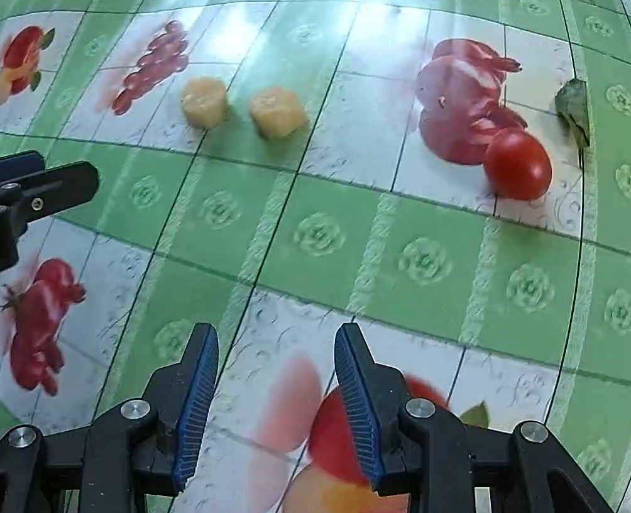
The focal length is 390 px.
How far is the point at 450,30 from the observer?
0.653ft

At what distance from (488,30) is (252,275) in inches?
8.02

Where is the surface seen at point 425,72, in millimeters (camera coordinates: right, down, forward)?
(64, -101, 193)

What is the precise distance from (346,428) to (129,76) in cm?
27.1

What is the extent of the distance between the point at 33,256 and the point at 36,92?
0.179 m

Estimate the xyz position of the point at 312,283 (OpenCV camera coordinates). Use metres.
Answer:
(-0.001, 0.012, 0.172)

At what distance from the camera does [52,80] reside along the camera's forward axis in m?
0.268

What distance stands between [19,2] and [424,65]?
444mm

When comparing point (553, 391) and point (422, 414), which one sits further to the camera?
point (553, 391)

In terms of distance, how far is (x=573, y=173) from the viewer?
0.160 m

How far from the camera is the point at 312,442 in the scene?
151mm

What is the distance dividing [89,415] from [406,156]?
8.41 inches

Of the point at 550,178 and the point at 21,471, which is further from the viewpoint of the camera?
the point at 550,178

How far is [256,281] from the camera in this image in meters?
0.177

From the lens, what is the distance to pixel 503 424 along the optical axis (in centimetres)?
13.7

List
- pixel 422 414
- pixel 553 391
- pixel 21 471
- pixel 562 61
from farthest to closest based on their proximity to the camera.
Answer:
pixel 562 61
pixel 553 391
pixel 422 414
pixel 21 471

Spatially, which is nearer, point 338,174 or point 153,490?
point 153,490

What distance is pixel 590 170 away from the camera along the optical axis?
6.24 inches

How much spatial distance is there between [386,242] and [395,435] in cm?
10.6

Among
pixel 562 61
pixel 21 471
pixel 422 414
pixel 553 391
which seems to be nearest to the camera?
pixel 21 471

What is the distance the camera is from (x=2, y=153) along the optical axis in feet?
0.858

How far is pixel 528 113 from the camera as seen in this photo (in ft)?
0.572

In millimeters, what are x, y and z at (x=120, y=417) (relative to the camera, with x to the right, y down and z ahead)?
(-40, 35, 69)
